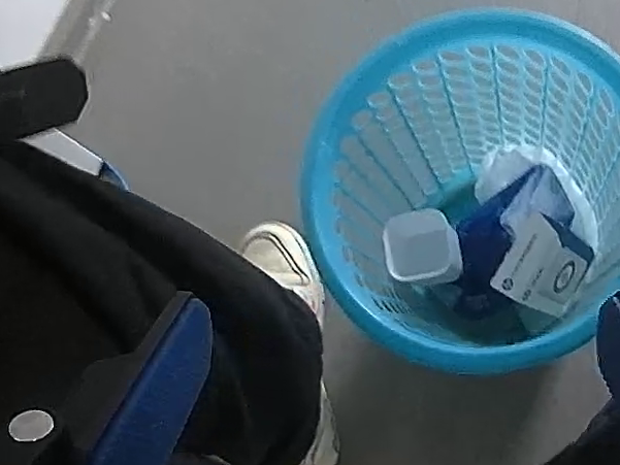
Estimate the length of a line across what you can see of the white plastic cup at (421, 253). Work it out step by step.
True size: about 7.0 cm
Opposite edges: (414, 210), (428, 288)
Size in the image = sqrt((428 - 414)^2 + (288 - 210)^2) = 79 px
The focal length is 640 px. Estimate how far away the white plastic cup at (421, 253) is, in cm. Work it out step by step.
Depth = focal length * true size / size in the image = 640 * 7.0 / 79 = 56.7 cm
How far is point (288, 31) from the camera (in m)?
0.82
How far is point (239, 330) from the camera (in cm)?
40.9
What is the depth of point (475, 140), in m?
0.62
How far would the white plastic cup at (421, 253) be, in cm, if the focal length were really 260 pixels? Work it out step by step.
Depth = focal length * true size / size in the image = 260 * 7.0 / 79 = 23.0 cm
